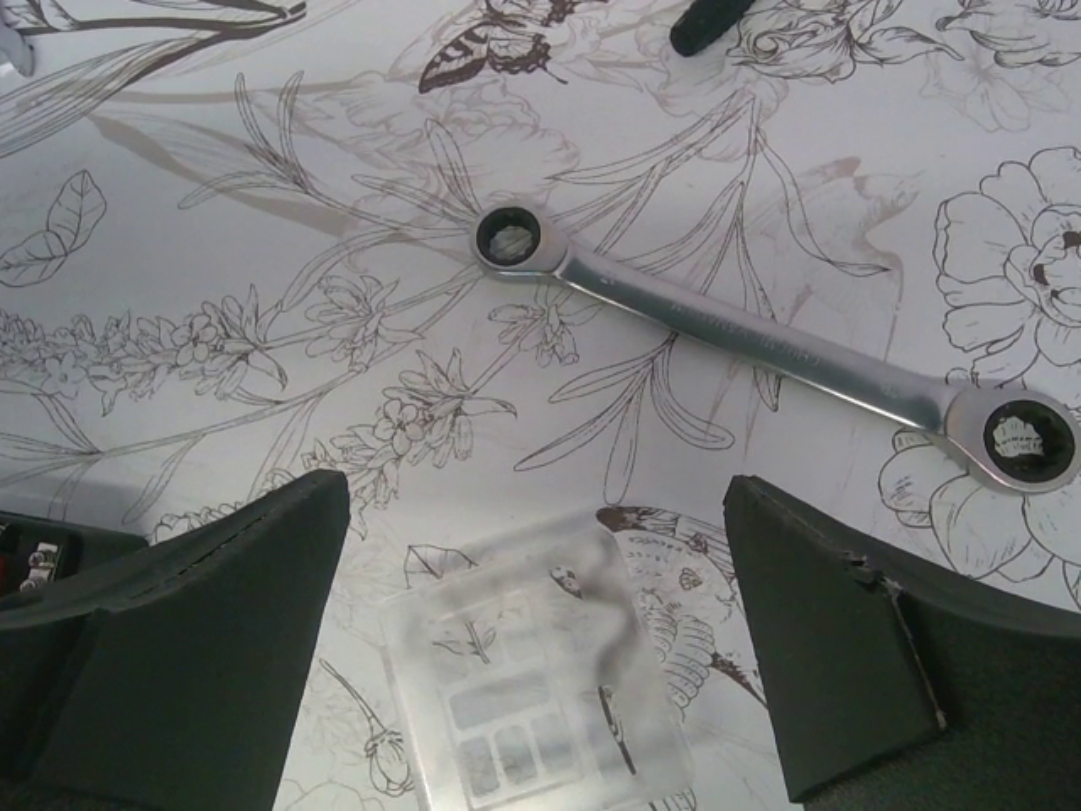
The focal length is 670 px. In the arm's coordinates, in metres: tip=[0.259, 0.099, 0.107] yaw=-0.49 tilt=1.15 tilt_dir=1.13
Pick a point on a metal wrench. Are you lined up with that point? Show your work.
Metal wrench: pixel (1015, 438)
Going straight down, the gripper lands at: (566, 530)
Gap right in the picture ~ 0.160 m
Gap up in the picture ~ 0.029 m
Picture right, in the arm's axes = (cos(yaw), sin(yaw)) = (cos(-0.49), sin(-0.49)) = (0.882, -0.471)
Picture up, in the arm's axes = (-sin(yaw), cos(yaw)) = (0.471, 0.882)
Move = gap right * picture right + gap up * picture up = 0.160 * (0.882, -0.471) + 0.029 * (0.471, 0.882) = (0.155, -0.050) m
Goal = tip + move = (0.259, 0.099) + (0.155, -0.050) = (0.414, 0.049) m
Distance to move = sqrt(0.155**2 + (-0.050)**2) = 0.163 m
Lined up (within 0.02 m)? 0.163 >= 0.02, so no
